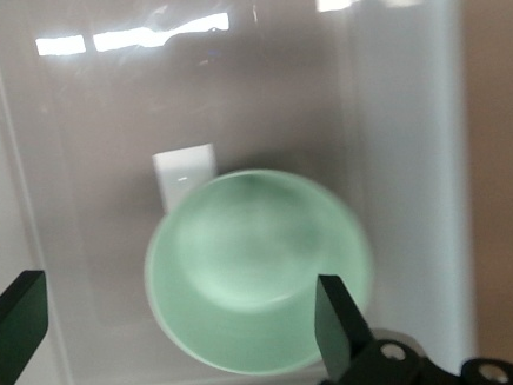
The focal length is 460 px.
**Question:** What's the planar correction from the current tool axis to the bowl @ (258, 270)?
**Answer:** right 4.0 cm, then down 4.1 cm

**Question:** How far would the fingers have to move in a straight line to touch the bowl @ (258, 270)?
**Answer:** 13.8 cm

